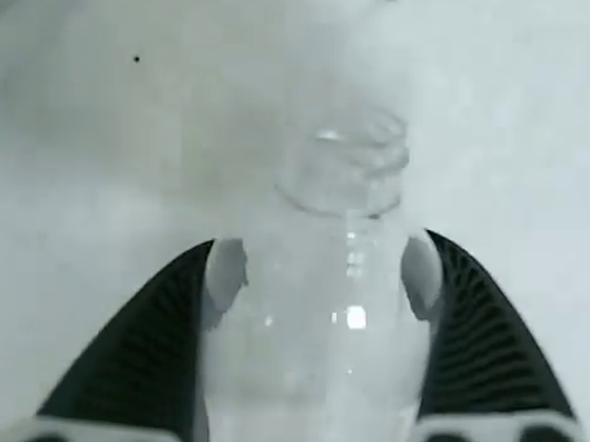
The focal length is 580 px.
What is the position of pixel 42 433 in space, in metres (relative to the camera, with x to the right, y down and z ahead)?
(-0.033, 0.027, 0.080)

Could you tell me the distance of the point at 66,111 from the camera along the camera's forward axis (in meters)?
0.138

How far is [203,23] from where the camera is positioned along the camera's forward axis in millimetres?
125

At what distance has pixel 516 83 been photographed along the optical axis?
0.119 metres

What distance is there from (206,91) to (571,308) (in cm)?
10.0

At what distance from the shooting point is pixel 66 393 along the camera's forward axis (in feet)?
0.295

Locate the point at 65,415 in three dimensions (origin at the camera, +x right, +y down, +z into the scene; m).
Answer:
(-0.032, 0.027, 0.086)

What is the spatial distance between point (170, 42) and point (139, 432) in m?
0.082

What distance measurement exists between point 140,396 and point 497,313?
0.199ft

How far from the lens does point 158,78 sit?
0.131 meters

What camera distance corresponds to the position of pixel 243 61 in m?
0.127

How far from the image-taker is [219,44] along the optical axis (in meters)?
0.126

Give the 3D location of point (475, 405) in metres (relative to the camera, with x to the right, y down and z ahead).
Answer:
(0.026, 0.027, 0.085)

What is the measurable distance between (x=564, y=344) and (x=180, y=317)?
0.093m

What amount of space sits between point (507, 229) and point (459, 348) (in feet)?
0.154

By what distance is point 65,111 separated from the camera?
13.8 cm

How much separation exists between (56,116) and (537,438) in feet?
0.390

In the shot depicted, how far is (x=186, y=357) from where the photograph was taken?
99 mm
